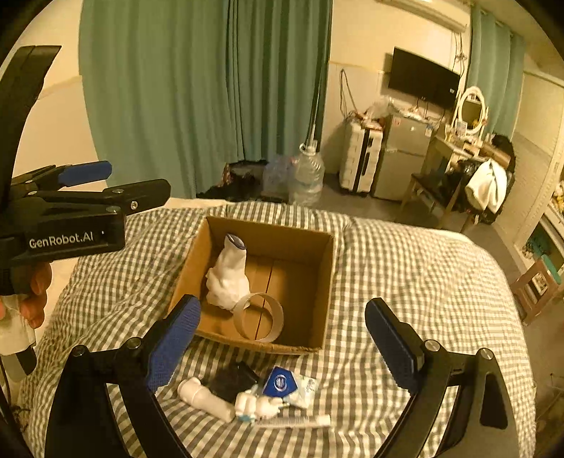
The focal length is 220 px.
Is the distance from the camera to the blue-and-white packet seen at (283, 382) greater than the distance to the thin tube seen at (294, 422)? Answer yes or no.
yes

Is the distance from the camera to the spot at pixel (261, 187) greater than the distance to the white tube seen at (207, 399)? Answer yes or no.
yes

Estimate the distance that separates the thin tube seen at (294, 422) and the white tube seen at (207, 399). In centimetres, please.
13.5 centimetres

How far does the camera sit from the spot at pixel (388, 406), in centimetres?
23.0 centimetres

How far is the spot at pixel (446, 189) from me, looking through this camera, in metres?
1.219 metres

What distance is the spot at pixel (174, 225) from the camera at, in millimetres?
522 millimetres

